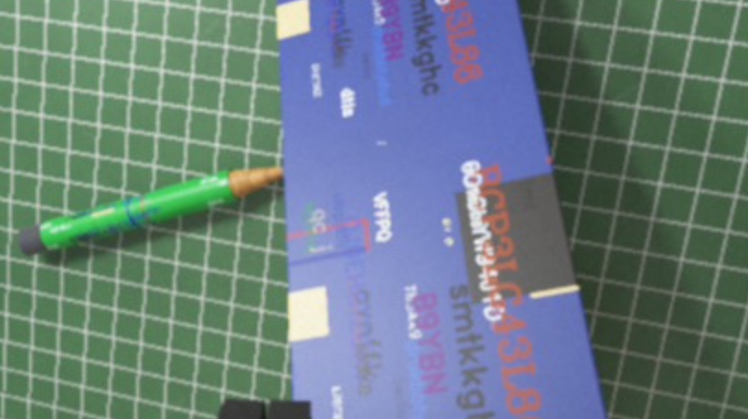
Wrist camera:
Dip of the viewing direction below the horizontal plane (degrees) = 74
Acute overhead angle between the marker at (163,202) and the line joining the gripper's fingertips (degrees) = 18
